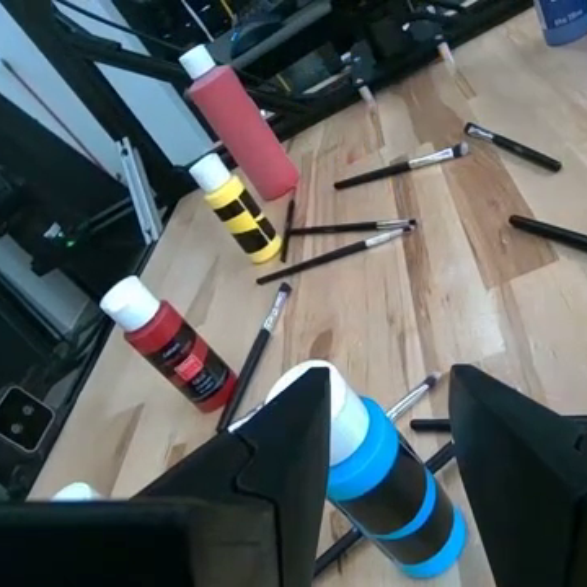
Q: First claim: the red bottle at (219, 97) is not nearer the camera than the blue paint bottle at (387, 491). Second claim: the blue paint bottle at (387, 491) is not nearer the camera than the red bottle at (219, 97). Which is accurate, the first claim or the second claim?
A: the first claim
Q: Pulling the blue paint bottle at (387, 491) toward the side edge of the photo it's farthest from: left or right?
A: left
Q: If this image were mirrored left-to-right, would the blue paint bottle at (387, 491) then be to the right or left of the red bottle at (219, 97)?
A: left
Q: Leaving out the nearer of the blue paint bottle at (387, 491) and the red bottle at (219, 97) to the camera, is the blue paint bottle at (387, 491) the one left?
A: no
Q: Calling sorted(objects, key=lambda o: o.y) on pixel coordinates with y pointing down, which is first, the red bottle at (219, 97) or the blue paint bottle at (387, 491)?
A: the red bottle
